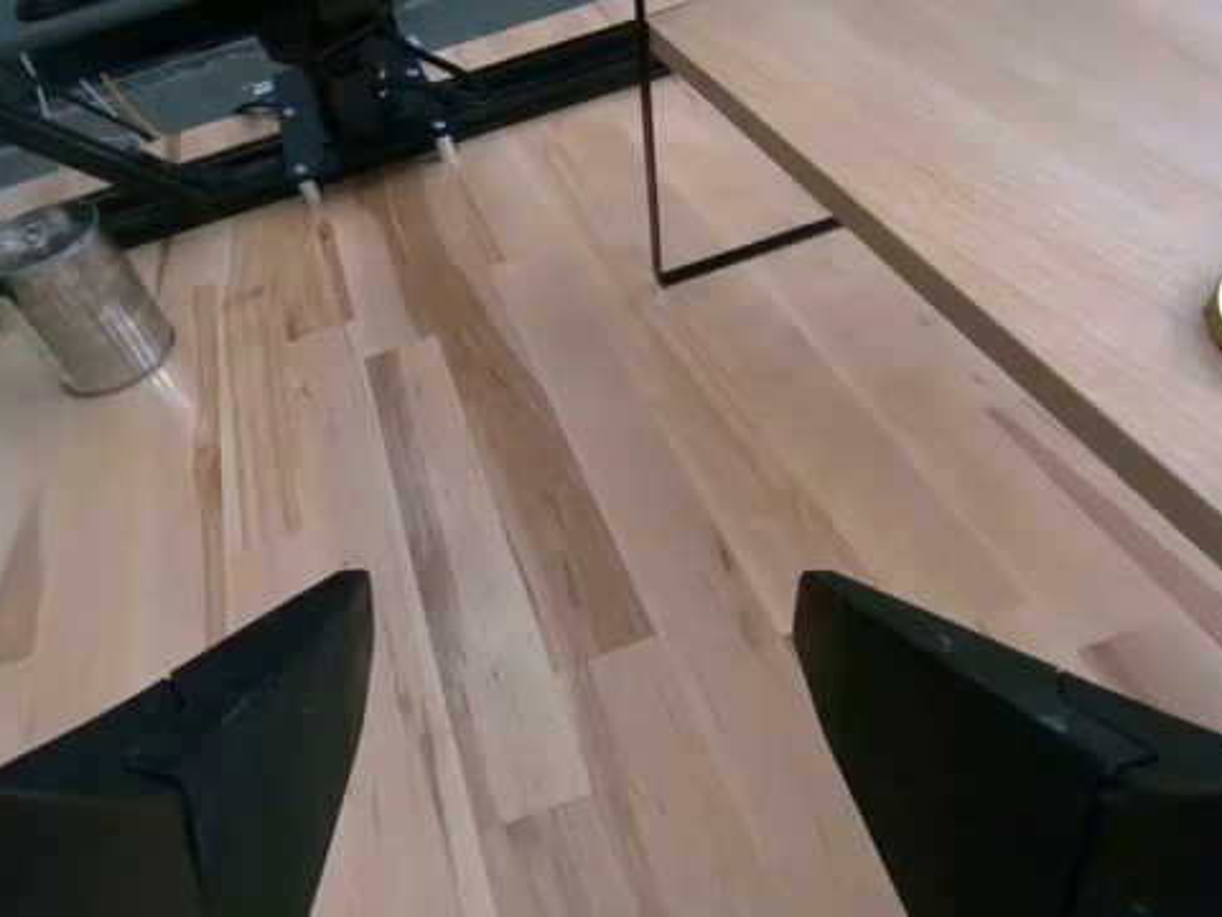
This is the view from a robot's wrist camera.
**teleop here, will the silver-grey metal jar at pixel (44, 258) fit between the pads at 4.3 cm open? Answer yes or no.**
No.

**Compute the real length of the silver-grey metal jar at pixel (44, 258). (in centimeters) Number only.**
11.2

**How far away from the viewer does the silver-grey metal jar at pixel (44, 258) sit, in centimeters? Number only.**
46.6

